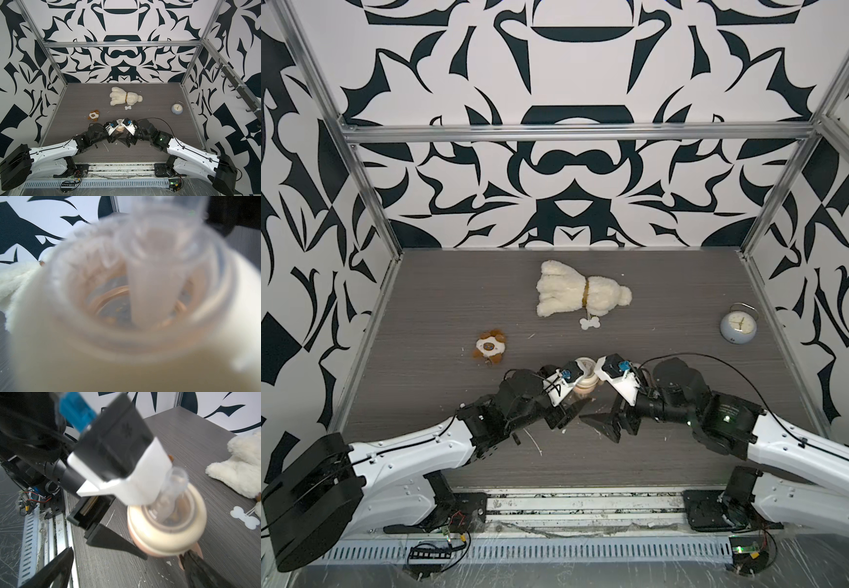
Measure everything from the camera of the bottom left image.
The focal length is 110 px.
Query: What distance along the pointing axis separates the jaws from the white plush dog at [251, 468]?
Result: 0.195 metres
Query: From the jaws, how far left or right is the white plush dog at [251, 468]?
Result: 0.284 metres right
